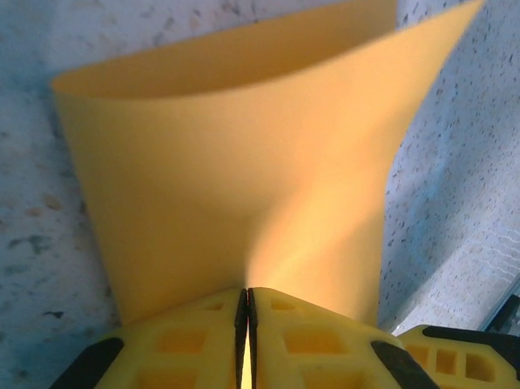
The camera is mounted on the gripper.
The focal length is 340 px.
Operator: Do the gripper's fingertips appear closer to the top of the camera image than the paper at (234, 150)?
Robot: No
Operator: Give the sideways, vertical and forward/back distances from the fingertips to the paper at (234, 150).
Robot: Left by 3 millimetres, up by 46 millimetres, back by 1 millimetre
